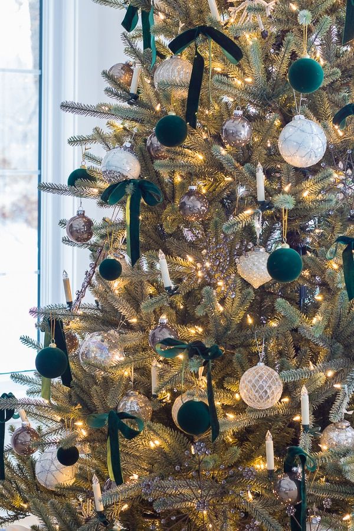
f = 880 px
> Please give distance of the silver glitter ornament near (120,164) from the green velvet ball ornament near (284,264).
Around 0.47 metres.
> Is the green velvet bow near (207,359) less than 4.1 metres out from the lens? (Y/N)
Y.
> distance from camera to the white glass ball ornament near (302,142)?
Around 1.78 metres.
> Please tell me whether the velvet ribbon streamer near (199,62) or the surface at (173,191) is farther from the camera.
The surface at (173,191).
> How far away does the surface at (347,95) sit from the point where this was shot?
Around 1.97 metres.
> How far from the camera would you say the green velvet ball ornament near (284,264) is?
Around 1.73 metres.
